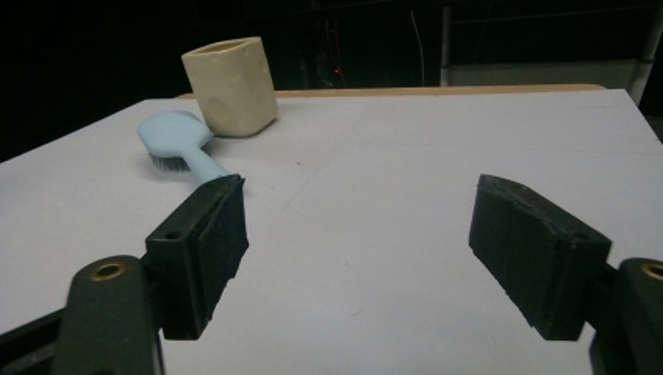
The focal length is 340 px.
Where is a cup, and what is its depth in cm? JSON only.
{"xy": [227, 66], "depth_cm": 38.3}
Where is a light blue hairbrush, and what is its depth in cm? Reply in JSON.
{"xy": [174, 135], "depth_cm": 37.5}
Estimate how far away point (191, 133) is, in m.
0.379
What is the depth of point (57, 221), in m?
0.330
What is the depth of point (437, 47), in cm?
155.9
